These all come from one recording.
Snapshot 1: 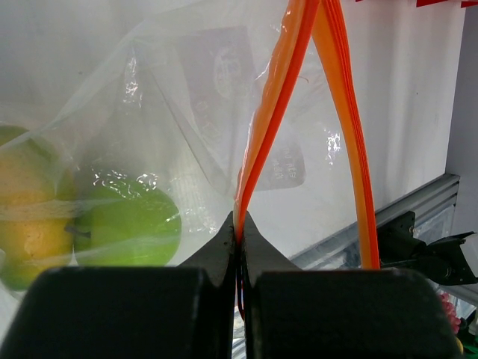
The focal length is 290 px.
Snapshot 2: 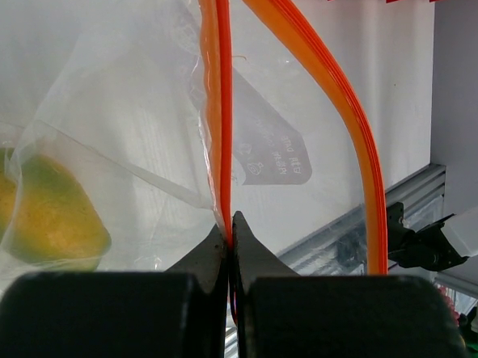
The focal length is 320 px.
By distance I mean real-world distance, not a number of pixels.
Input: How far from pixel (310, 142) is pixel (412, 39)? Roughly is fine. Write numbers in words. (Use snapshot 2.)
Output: thirty-two centimetres
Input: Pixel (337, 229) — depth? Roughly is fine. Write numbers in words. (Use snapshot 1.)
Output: forty-six centimetres
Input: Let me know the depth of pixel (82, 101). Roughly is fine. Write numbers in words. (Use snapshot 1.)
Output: twenty-three centimetres
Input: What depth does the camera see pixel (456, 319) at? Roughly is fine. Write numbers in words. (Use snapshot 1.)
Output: eighty centimetres
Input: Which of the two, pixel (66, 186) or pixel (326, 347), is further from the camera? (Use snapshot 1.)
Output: pixel (66, 186)
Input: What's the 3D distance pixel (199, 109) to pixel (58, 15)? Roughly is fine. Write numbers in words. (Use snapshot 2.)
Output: fifteen centimetres
